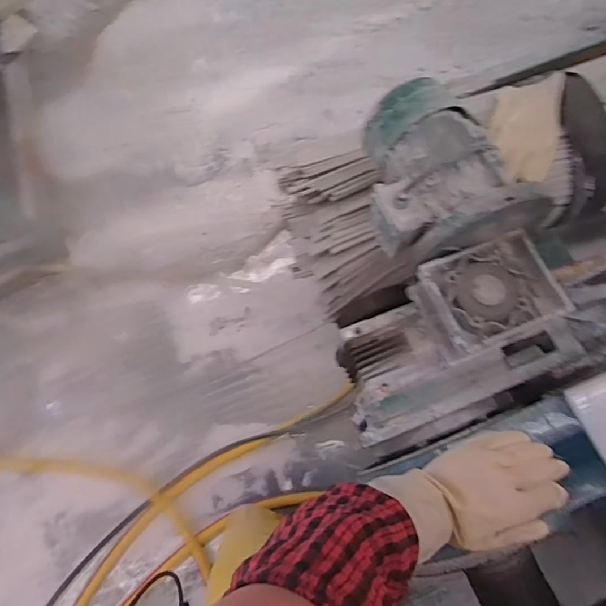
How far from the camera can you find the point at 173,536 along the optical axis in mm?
1170

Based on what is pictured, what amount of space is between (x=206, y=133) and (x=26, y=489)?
1.30 metres

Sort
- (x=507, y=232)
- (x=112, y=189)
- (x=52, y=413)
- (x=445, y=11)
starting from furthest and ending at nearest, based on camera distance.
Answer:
(x=445, y=11) → (x=112, y=189) → (x=52, y=413) → (x=507, y=232)

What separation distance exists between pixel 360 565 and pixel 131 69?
194.3cm

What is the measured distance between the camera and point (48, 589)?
3.898 feet

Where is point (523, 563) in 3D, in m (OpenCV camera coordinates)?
(0.295, 0.348, 0.600)

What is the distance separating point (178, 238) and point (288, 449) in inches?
30.07

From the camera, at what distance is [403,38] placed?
169.6 cm

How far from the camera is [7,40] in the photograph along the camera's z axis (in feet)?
5.09

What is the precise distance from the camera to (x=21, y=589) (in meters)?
1.19

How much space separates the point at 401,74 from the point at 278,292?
3.104 feet

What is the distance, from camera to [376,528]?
1.108ft

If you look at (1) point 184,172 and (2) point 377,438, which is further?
(1) point 184,172

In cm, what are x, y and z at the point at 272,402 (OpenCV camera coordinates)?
(-8.9, 29.5, 132.6)

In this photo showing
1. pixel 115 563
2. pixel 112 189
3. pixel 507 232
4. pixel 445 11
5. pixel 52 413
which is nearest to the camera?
pixel 507 232

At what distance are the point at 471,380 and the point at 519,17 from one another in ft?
5.15

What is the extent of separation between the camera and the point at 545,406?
1.816 feet

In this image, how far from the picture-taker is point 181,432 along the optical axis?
1272mm

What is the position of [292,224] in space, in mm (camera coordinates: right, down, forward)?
(-21, -155, 883)

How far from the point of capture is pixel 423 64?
66.17 inches

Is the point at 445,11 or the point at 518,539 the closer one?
the point at 518,539

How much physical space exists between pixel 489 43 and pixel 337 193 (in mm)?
1250

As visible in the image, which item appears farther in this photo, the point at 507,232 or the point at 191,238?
the point at 191,238
